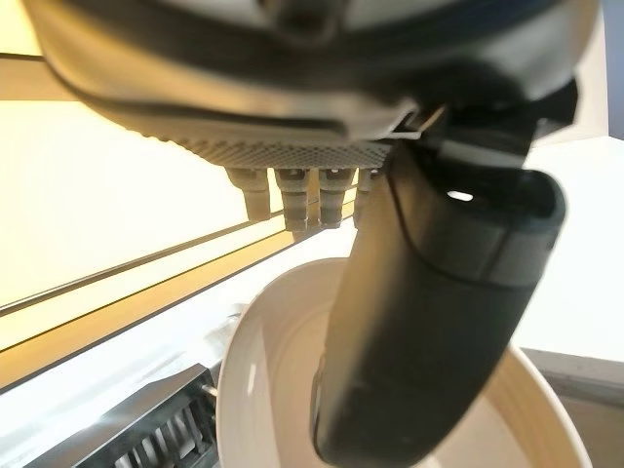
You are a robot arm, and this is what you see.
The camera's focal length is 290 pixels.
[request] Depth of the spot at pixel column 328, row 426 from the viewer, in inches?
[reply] 3.7
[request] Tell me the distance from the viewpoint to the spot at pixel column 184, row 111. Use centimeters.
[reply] 6.2
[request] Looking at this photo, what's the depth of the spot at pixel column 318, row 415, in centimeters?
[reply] 10.1
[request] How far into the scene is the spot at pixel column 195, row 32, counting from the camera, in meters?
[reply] 0.046
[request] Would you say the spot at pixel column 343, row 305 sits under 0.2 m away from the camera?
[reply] Yes.
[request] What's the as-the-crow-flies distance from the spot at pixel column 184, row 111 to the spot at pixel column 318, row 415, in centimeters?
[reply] 9.8
